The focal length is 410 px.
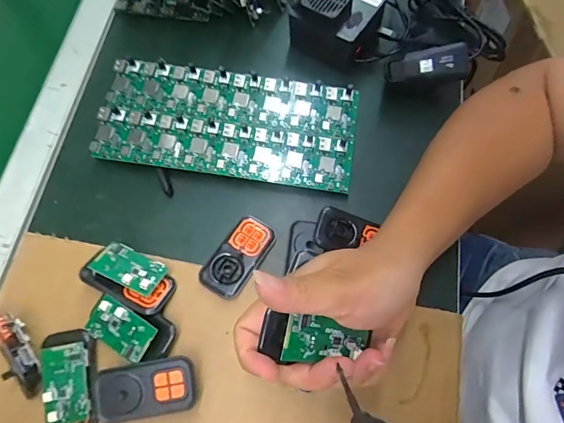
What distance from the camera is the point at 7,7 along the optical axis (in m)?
0.87

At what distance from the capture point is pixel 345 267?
0.24 m

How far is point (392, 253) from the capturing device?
0.27m

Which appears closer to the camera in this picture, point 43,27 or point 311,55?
point 311,55

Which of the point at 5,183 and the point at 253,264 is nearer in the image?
the point at 253,264

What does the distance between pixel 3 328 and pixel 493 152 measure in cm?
42.2

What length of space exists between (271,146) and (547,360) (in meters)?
0.30

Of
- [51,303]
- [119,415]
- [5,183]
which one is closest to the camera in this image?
[119,415]

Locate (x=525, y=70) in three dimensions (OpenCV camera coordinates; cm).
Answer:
(21.5, -12.4, 35.6)

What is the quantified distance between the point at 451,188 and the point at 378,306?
144 mm

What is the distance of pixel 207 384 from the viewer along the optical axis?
328 mm

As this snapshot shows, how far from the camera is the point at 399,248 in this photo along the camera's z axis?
0.893ft

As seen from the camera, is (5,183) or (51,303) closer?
(51,303)

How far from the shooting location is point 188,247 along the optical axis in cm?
37.9

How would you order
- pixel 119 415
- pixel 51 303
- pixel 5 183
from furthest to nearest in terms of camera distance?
pixel 5 183, pixel 51 303, pixel 119 415

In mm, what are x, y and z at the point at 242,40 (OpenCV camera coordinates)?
(-46, -202, 480)

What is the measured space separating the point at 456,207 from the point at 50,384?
1.118 feet

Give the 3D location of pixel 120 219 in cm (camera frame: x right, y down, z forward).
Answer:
(-15.2, 0.8, 38.4)

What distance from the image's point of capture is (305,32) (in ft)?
1.39

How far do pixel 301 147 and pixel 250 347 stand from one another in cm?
20.2

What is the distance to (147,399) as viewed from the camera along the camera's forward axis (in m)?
0.30

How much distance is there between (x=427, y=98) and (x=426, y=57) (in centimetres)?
4.1

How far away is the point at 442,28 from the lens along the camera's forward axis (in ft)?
1.46
